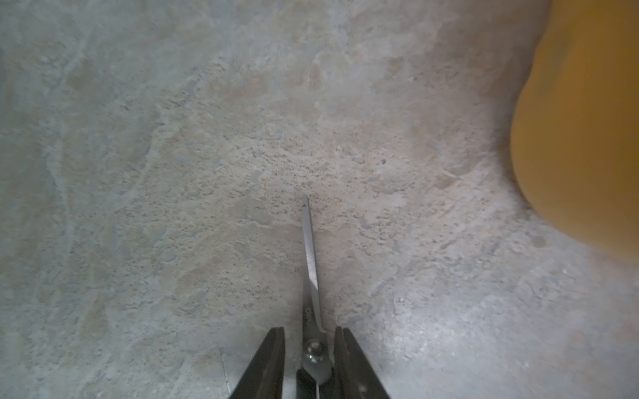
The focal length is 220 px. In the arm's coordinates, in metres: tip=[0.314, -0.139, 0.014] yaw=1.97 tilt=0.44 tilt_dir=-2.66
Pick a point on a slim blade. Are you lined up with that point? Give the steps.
Slim blade: at (309, 262)
Spot straight below the gripper: (314, 330)
Error right in the picture: about -0.002 m
Error up in the picture: about 0.027 m
Picture right, in the arm's axes = (cos(yaw), sin(yaw)) = (cos(1.97), sin(1.97)) = (-0.389, 0.921)
Picture up, in the arm's axes = (-sin(yaw), cos(yaw)) = (-0.921, -0.389)
Move = error right * picture right + error up * picture up = -0.002 * (-0.389, 0.921) + 0.027 * (-0.921, -0.389) = (-0.024, -0.012) m
Target = tip + move = (0.314, -0.139) + (-0.024, -0.012) = (0.290, -0.151) m
Length of the move = sqrt((-0.024)^2 + (-0.012)^2) = 0.027 m
Lined up (within 0.02 m)? 0.027 >= 0.02, so no
